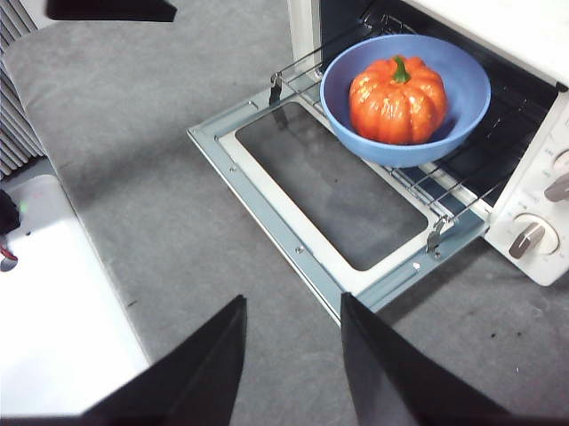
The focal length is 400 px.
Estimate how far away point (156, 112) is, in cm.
54.3
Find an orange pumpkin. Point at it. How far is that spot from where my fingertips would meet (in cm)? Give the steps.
Where the fingertips would meet: at (294, 307), depth ≈ 12.3 cm
Orange pumpkin: at (397, 97), depth ≈ 32.1 cm
Forward = object depth - fingertip depth = 32.1 - 12.3 = 19.8 cm
Right of the fingertips ≈ 8.4 cm
Down from the fingertips ≈ -12.1 cm
Total distance = sqrt(forward^2 + right^2 + down^2) = sqrt(19.8^2 + 8.4^2 + (-12.1)^2) = 24.7 cm
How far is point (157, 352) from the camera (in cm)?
36.6
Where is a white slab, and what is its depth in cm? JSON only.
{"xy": [69, 348], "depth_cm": 37.5}
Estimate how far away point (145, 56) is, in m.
0.614
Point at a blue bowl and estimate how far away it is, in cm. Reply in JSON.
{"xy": [465, 79], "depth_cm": 34.8}
